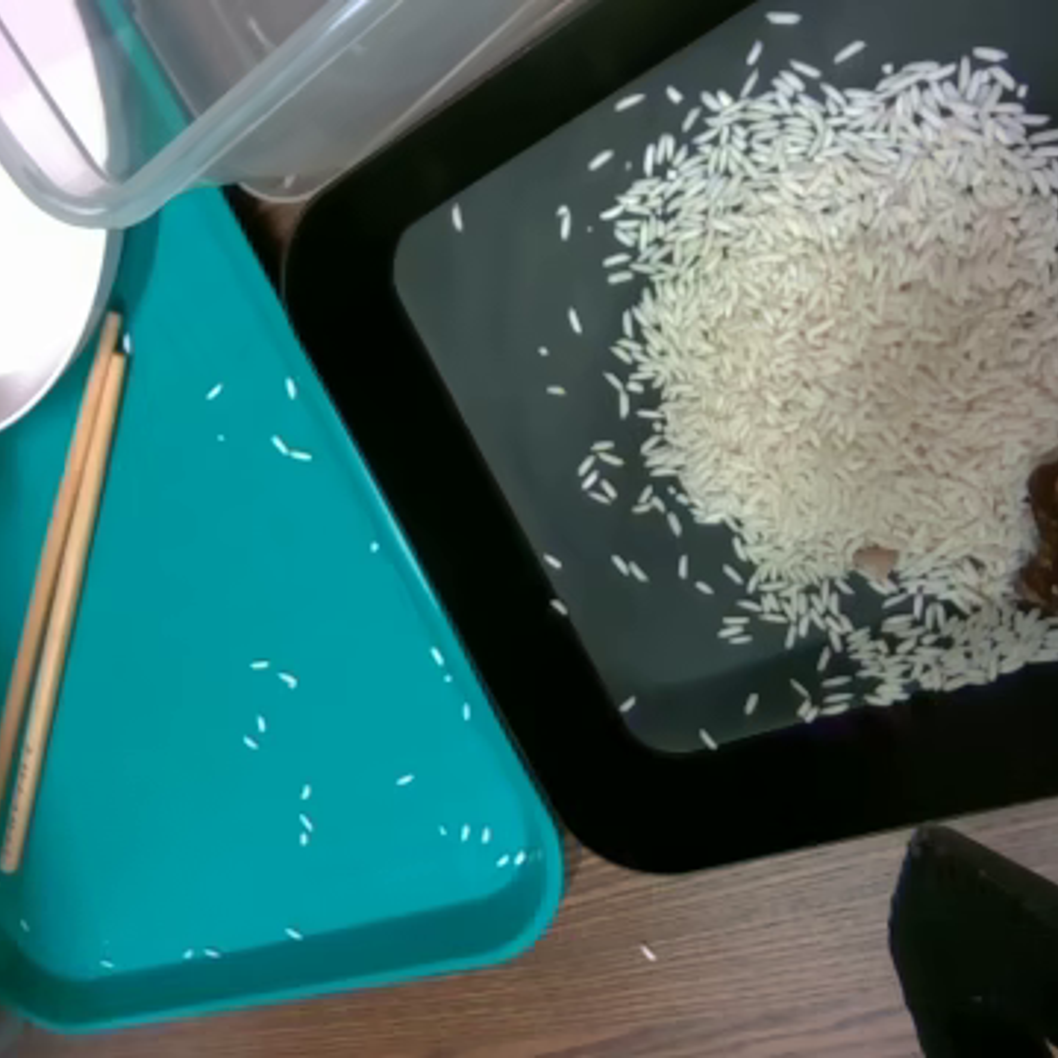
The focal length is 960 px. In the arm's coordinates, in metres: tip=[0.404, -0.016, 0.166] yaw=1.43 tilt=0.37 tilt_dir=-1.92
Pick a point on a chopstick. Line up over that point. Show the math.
Chopstick: pixel (110, 324)
Spot straight below the gripper: (672, 451)
Gap right in the image: about -0.171 m
Gap up in the image: about 0.022 m
Image right, in the arm's axes = (cos(yaw), sin(yaw)) = (cos(1.43), sin(1.43)) = (0.140, 0.990)
Image up, in the arm's axes = (-sin(yaw), cos(yaw)) = (-0.990, 0.140)
Move = gap right * image right + gap up * image up = -0.171 * (0.140, 0.990) + 0.022 * (-0.990, 0.140) = (-0.046, -0.166) m
Target = tip + move = (0.404, -0.016) + (-0.046, -0.166) = (0.358, -0.182) m
Distance to move = sqrt((-0.046)^2 + (-0.166)^2) = 0.172 m
Lined up before the move (within 0.02 m)? 0.172 >= 0.02, so no
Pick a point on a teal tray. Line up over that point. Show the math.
Teal tray: pixel (254, 571)
Spot straight below the gripper: (672, 451)
Gap right in the image: about -0.127 m
Gap up in the image: about -0.053 m
Image right, in the arm's axes = (cos(yaw), sin(yaw)) = (cos(1.43), sin(1.43)) = (0.140, 0.990)
Image up, in the arm's axes = (-sin(yaw), cos(yaw)) = (-0.990, 0.140)
Move = gap right * image right + gap up * image up = -0.127 * (0.140, 0.990) + (-0.053) * (-0.990, 0.140) = (0.035, -0.133) m
Target = tip + move = (0.404, -0.016) + (0.035, -0.133) = (0.439, -0.149) m
Distance to move = sqrt(0.035^2 + (-0.133)^2) = 0.138 m
Lined up before the move (within 0.02 m)? 0.138 >= 0.02, so no
